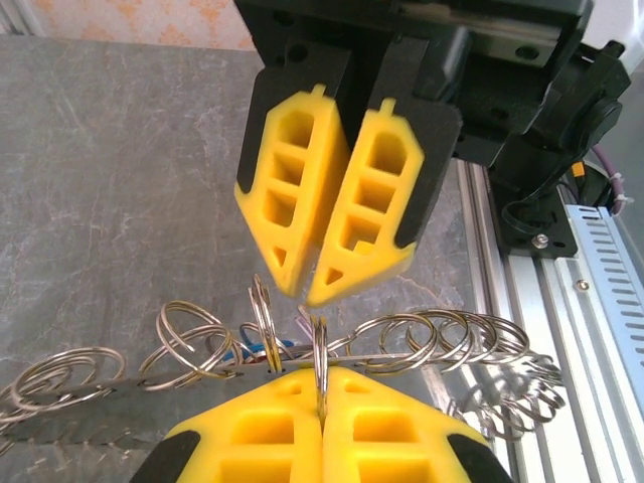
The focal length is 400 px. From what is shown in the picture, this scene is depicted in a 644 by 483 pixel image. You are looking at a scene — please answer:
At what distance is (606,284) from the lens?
1.145 feet

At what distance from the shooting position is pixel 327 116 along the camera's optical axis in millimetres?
113

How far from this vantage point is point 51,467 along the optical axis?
26.0cm

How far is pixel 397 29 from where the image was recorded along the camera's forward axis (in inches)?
4.16

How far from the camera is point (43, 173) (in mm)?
433

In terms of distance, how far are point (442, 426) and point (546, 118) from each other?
33.0 cm

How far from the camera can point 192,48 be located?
23.82 inches

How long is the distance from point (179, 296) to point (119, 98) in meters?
0.334

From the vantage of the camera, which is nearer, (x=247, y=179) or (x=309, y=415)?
(x=309, y=415)

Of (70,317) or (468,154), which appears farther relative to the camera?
(70,317)

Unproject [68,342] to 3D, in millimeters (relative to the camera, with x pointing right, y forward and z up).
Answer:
(-198, 313, -80)

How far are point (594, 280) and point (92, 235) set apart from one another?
46.8 centimetres

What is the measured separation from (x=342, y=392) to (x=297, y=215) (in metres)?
0.057

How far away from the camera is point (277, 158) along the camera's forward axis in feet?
0.396

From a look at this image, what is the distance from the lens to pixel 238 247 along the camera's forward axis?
37.3 centimetres

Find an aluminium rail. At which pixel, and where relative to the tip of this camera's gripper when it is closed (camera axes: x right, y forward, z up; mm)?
(604, 262), offset (265, 270, 16)

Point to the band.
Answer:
(70, 400)

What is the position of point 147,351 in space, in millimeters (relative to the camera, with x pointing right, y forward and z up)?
(-133, 309, -86)

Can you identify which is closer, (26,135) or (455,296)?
(455,296)
